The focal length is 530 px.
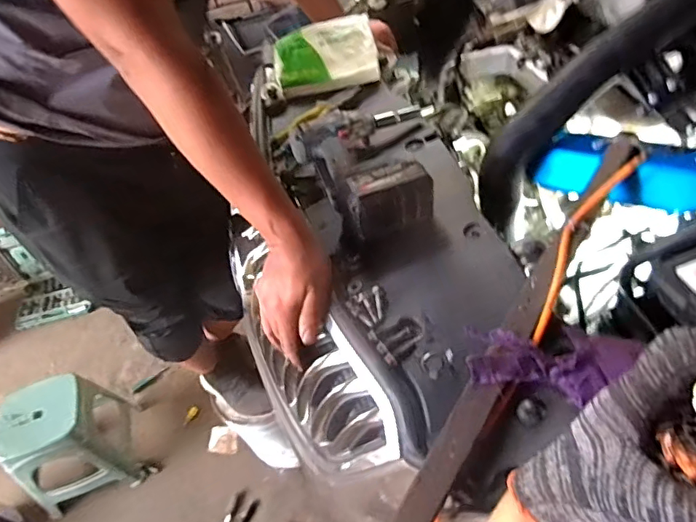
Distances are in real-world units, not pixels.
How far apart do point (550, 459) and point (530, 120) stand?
0.512m

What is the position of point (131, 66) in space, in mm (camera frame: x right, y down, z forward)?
(-226, -203, 578)

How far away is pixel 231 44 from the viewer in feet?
7.820

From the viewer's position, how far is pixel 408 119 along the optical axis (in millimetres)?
850

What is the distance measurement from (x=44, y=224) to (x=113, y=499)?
1.202m

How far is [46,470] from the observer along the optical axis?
1650 mm

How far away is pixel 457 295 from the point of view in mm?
614

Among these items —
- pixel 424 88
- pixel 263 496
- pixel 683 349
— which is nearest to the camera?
pixel 683 349

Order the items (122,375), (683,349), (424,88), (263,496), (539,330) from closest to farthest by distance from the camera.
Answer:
(683,349)
(539,330)
(424,88)
(263,496)
(122,375)

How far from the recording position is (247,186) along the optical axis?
2.034ft

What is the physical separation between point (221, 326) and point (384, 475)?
814 millimetres

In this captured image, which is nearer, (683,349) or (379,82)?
(683,349)

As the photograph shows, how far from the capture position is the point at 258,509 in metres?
1.611

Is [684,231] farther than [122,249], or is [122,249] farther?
[122,249]

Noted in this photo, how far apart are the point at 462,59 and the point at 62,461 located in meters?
1.626

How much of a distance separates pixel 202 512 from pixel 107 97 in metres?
1.472

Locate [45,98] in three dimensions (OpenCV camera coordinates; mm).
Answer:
(-387, -208, 713)

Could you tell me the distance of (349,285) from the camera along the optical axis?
0.644 meters

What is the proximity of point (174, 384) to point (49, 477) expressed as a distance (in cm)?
44.8

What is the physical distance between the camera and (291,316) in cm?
62.8

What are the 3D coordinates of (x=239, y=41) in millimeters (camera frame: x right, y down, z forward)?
(-478, -976, 2433)

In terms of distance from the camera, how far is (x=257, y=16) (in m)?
2.425
